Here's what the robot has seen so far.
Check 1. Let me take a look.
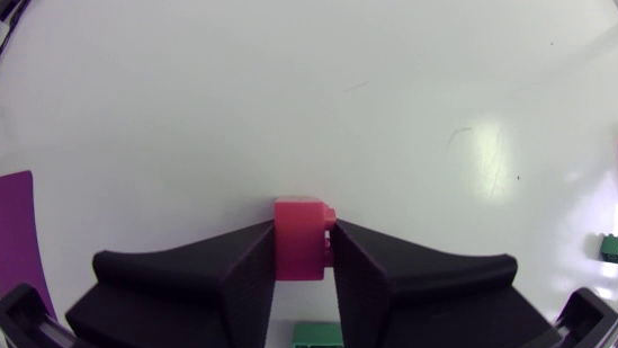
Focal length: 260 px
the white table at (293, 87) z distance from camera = 13.0 centimeters
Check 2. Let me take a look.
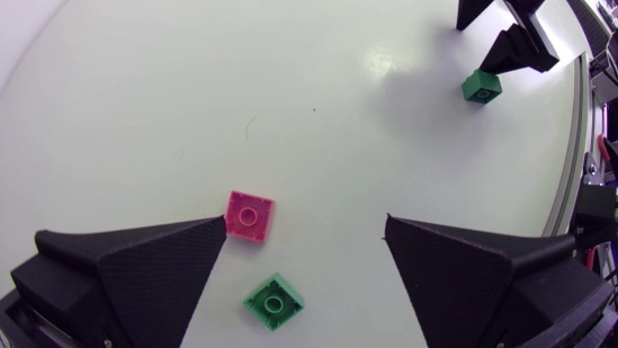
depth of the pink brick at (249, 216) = 17.9 centimeters
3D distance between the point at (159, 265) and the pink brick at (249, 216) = 11.7 centimeters
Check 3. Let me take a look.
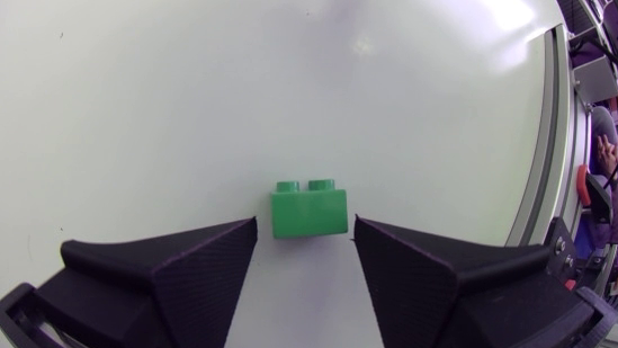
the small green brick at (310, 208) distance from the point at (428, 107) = 10.7 centimeters
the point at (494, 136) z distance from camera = 16.1 centimeters
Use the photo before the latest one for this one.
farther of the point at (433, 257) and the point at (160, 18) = the point at (160, 18)
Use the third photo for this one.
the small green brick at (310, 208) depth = 10.4 centimeters
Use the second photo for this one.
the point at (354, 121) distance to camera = 21.2 centimeters
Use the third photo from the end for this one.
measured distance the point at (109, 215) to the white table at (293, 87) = 14.2 centimeters
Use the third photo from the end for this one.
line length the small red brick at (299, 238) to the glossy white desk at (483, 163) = 11.3 centimeters
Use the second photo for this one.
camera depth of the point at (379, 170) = 20.6 centimeters
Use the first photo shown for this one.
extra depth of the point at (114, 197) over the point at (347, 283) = 3.8 centimeters
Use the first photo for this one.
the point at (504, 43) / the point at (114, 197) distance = 29.3 centimeters
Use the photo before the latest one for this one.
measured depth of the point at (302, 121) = 21.1 centimeters
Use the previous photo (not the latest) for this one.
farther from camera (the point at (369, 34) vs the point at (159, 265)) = the point at (369, 34)
